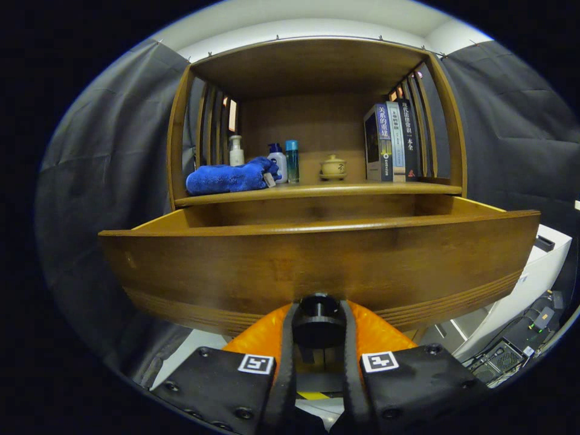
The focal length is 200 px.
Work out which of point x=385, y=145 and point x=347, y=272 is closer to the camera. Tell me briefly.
Point x=347, y=272, I think.
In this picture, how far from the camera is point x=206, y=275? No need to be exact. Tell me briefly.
6 inches, roughly.
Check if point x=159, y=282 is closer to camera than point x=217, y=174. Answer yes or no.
yes
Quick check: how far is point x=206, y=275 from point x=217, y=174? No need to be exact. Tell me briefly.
Looks like 10 inches.
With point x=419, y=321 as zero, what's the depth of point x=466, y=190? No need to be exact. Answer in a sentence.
Point x=466, y=190 sits 5 inches further back.
